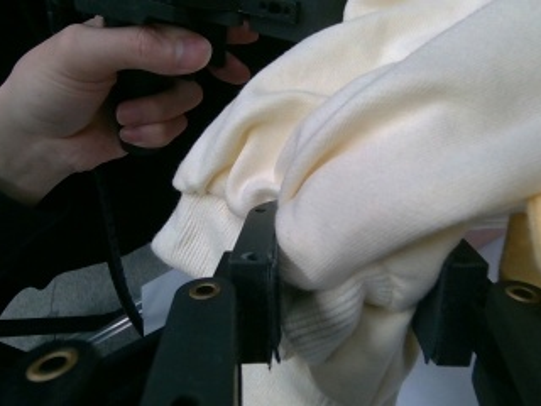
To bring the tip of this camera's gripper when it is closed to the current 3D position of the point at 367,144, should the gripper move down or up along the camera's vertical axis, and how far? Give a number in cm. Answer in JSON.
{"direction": "up", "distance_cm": 1.8}

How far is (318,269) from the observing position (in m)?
0.077

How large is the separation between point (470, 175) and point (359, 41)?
2.01 inches

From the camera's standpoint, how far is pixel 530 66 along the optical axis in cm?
6.0

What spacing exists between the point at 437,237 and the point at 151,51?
0.475 feet

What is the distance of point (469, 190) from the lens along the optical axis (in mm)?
62

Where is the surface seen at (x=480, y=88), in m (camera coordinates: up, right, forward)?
(0.021, 0.038, 0.063)

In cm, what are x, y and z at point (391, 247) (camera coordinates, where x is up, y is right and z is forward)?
(-0.9, 2.4, 7.0)

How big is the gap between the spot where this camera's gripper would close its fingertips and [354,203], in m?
0.040

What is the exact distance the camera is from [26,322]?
1203 millimetres

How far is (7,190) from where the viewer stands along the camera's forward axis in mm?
231

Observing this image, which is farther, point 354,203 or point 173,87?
point 173,87

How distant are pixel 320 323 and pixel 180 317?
34 mm

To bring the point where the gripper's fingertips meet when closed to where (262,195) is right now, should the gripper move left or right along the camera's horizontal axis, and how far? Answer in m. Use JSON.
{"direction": "left", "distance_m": 0.021}

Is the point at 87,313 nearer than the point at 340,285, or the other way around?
the point at 340,285

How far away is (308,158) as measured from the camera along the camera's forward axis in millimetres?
80

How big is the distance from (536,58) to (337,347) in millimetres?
72

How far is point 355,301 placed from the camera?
0.079 meters

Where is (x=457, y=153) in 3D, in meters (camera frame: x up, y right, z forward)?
(0.009, 0.034, 0.064)

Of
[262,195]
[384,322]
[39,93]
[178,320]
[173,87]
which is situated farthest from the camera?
[173,87]

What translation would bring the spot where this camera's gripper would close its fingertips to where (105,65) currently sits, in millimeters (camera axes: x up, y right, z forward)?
(68, -93, 60)

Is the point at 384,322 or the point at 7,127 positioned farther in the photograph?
the point at 7,127

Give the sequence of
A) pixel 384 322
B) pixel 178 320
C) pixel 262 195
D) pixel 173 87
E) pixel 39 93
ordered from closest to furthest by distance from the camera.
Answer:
pixel 178 320
pixel 384 322
pixel 262 195
pixel 39 93
pixel 173 87

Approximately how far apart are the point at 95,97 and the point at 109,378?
0.535 ft

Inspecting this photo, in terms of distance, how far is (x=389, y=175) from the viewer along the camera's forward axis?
69 mm

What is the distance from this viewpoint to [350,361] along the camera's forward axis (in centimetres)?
8.6

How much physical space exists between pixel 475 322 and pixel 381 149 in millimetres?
39
